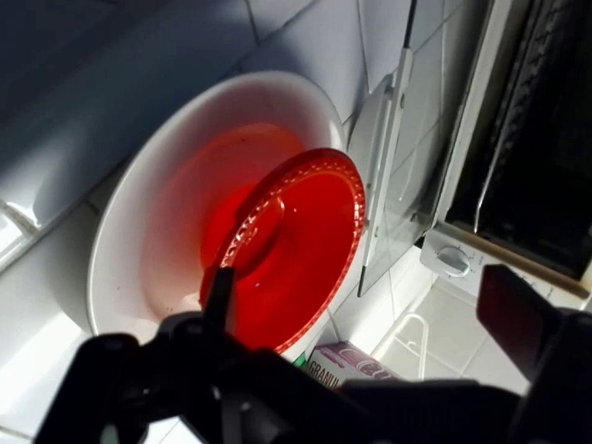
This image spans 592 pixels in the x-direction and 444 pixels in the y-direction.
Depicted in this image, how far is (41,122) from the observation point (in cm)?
18.6

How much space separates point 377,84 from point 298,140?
113 mm

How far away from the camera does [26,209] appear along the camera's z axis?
0.642 feet

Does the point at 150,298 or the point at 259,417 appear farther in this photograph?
the point at 150,298

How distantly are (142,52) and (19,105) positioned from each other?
60mm

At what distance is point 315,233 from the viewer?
1.091ft

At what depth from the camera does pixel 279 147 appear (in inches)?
11.66

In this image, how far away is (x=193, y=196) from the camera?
0.262 m

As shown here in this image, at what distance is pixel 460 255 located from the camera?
549 millimetres

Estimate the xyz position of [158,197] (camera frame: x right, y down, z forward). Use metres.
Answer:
(-0.073, -0.013, 0.235)

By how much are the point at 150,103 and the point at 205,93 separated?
2.8 cm

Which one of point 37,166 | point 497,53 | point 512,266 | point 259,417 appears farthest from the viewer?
point 512,266

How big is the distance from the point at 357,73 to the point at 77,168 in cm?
22.1

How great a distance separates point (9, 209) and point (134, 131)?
0.067 metres

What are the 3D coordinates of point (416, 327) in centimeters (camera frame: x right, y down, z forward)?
(19.5, 17.2, 74.4)

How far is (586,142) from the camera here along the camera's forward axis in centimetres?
62.4

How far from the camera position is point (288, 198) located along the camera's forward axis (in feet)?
1.034

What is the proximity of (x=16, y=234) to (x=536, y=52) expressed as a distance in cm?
50.7

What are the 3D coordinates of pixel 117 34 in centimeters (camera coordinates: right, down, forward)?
(-7.9, -8.3, 19.6)

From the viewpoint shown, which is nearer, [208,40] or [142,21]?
[142,21]

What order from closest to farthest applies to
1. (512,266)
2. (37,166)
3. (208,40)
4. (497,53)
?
(37,166)
(208,40)
(497,53)
(512,266)

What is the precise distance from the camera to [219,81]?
0.249 metres

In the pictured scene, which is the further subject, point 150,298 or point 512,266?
point 512,266
